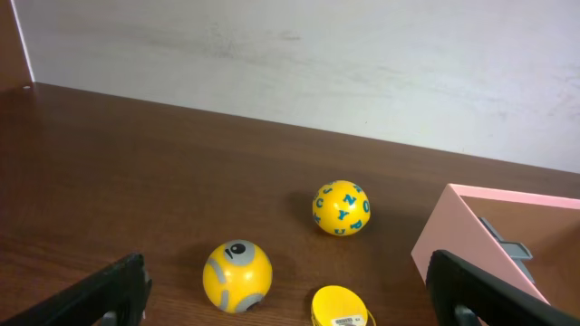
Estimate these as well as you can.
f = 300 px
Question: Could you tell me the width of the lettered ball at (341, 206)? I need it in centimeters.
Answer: 6.4 centimeters

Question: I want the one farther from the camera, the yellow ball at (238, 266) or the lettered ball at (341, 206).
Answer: The lettered ball sits farther back.

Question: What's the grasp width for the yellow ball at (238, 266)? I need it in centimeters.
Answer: I'd say 5.5 centimeters.

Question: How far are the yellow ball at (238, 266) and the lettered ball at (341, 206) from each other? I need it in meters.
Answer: They're about 0.135 meters apart.

